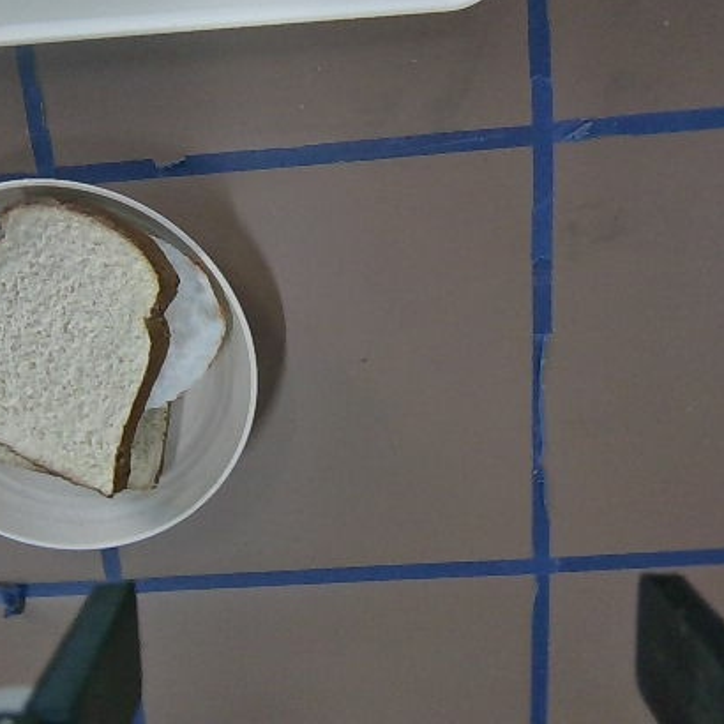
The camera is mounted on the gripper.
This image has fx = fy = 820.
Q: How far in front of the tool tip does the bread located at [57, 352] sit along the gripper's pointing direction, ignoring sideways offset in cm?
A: The bread located at [57, 352]: 23.1cm.
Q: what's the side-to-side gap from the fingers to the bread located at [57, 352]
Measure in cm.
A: That's 13.8cm left.
